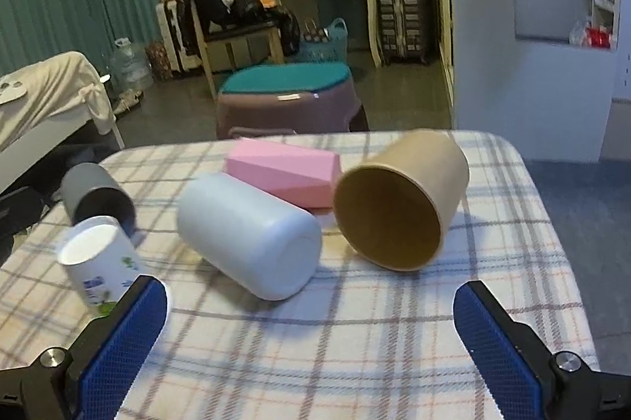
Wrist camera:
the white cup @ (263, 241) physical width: 6 cm
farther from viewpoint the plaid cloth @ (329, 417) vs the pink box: The pink box
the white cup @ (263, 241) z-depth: 23 cm
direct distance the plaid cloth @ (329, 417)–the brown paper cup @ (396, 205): 18 cm
